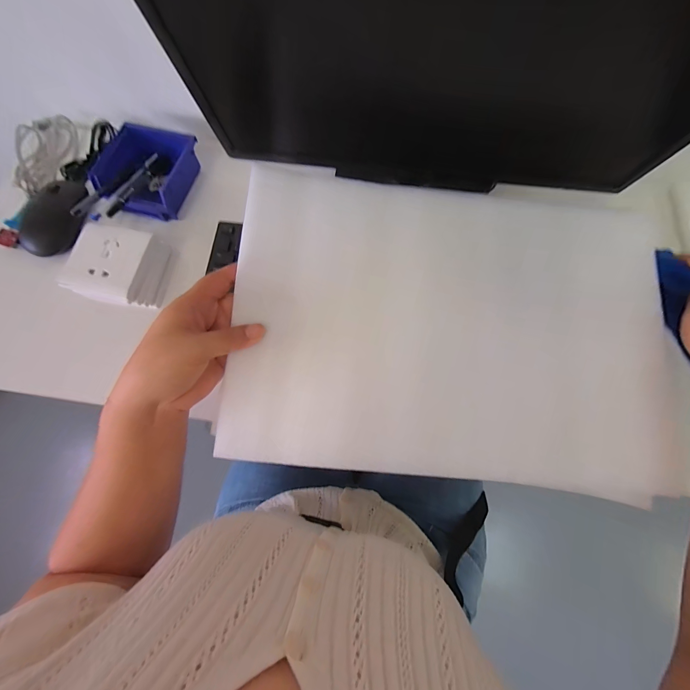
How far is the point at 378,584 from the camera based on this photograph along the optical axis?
22.4 centimetres

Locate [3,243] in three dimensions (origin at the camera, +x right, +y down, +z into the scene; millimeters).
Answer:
(-454, -135, 419)

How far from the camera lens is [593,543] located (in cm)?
79.0

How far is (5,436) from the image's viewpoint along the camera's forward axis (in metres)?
1.188

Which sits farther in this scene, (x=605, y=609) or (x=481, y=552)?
(x=605, y=609)

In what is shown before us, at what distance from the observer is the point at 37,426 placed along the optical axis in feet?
3.951

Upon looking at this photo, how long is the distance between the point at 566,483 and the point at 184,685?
0.291 metres

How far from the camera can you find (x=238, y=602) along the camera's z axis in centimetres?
19.7

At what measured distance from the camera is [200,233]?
448mm

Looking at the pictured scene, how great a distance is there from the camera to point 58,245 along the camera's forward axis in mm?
426

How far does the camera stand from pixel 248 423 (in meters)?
0.261

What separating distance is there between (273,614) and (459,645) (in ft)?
0.406

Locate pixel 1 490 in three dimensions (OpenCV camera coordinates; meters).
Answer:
(-1.289, 0.546, 1.181)

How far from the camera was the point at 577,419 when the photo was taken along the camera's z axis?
27.6 centimetres

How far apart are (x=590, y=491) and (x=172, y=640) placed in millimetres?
315

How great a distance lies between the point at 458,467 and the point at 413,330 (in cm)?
12.4

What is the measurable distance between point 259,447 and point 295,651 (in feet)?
0.421

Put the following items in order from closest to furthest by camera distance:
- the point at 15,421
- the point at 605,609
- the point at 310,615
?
the point at 310,615 → the point at 605,609 → the point at 15,421

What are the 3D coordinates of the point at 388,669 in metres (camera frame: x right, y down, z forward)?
(0.024, 0.180, 0.175)

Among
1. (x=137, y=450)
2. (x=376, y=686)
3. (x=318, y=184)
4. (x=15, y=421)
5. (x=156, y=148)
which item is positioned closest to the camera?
(x=376, y=686)

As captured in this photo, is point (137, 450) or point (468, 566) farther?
point (468, 566)

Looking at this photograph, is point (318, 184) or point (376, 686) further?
point (318, 184)

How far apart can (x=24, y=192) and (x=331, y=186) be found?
18.29 inches
